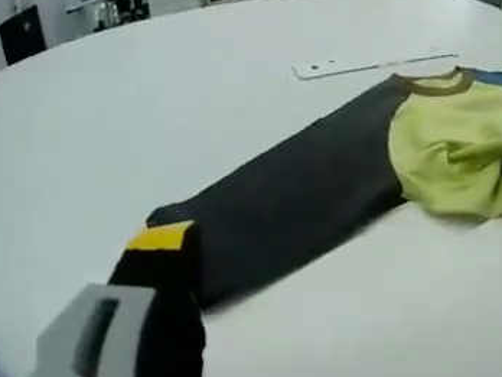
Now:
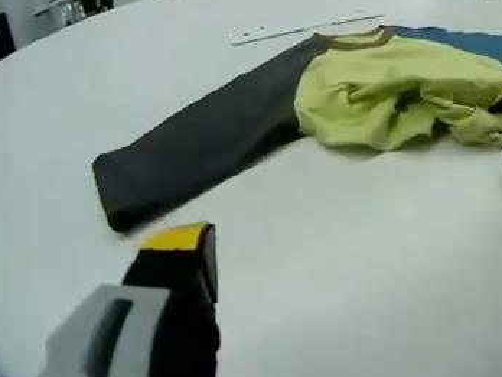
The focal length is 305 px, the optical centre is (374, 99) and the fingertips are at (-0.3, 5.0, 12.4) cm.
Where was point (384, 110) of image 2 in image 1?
[492, 176]
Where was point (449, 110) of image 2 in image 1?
out of view
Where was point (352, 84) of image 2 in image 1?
[452, 143]
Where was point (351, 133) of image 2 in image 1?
[458, 200]
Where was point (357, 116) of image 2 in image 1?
[458, 178]
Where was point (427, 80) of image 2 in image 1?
out of view
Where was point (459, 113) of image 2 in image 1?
out of view
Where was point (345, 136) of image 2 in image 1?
[452, 204]
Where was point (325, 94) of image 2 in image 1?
[425, 154]
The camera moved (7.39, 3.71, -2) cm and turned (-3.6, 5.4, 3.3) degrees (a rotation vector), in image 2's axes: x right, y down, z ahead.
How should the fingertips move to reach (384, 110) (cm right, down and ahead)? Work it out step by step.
Match in image 1: (492, 176)
Lens distortion: too large to triangulate
Depth ≈ 28.9 cm
Right of the camera = (x − centre x) × depth / focal length = (384 − 374) × 28.9 / 305 = 0.9 cm
Down from the camera = (y − centre y) × depth / focal length = (110 − 99) × 28.9 / 305 = 1.0 cm
From the fingertips = (right, down, depth) − fingertips = (0.9, 1.0, 28.9) − (-0.3, 5.0, 12.4) = (1.2, -4.0, 16.5) cm
Is that point where the fingertips would close? no
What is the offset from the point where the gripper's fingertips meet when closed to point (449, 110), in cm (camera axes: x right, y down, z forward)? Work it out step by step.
Match in image 1: out of view, so can't triangulate
Depth ≈ 28.2 cm
Right of the camera ≈ 7.1 cm
Down from the camera ≈ 1.0 cm
From the fingertips = (right, down, depth) − fingertips = (7.1, 1.0, 28.2) − (-0.3, 5.0, 12.4) = (7.4, -4.0, 15.8) cm
Is that point where the fingertips would close? no
